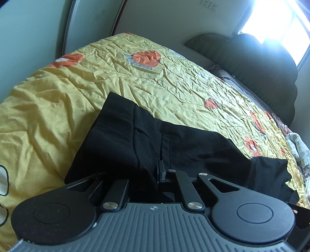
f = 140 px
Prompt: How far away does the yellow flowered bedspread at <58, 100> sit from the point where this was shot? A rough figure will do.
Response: 187 millimeters.

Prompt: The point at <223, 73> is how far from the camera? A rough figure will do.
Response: 1136 millimeters.

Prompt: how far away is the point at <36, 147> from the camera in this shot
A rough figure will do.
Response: 130 millimeters.

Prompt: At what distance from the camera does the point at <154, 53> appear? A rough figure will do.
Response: 517 millimeters.

